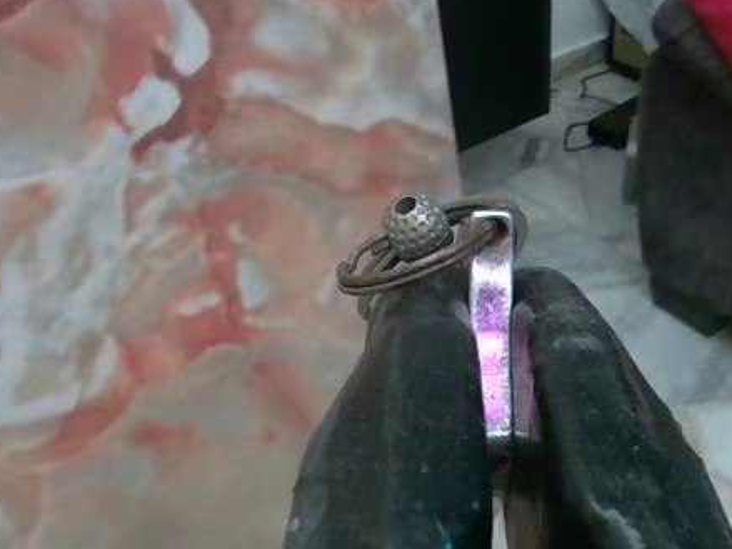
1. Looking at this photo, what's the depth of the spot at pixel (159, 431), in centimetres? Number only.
40.9
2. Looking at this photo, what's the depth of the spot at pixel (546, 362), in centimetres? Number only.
6.8
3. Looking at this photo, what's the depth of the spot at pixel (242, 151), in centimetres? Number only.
35.8
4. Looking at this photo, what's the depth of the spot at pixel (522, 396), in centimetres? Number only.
7.0
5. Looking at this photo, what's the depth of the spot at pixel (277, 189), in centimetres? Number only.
37.9
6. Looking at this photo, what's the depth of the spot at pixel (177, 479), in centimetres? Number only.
43.3
